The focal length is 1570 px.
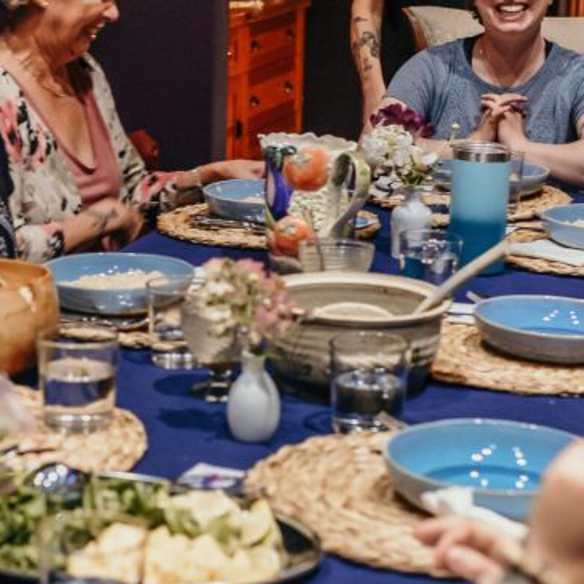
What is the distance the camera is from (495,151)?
109 inches

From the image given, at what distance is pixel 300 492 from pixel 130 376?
509 mm

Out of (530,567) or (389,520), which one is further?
(389,520)

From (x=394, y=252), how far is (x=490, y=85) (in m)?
1.25

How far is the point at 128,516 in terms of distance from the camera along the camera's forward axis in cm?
143

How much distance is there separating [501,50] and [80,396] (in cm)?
238

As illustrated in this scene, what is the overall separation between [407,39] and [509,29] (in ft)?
5.82

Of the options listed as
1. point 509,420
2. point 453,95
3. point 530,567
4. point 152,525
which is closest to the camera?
point 530,567

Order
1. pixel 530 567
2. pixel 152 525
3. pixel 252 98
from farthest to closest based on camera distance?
pixel 252 98 > pixel 152 525 > pixel 530 567

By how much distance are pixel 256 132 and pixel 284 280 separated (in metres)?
4.69

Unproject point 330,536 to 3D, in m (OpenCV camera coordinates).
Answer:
(0.04, 0.24, 1.52)

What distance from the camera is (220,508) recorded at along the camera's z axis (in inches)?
57.1

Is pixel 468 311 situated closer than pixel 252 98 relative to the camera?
Yes

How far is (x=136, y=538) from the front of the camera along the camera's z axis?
1.38 metres

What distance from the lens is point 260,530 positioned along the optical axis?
1435mm

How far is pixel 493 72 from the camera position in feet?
13.1

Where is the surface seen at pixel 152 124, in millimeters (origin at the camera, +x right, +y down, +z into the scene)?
(-469, -567, 5270)

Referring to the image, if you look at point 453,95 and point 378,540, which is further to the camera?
point 453,95

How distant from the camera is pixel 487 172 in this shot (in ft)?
8.69

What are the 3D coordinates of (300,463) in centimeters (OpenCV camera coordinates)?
(1, 19, 172)

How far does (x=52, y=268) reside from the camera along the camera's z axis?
2546 mm

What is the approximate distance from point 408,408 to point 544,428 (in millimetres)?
254

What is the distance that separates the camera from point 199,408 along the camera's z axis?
1956mm
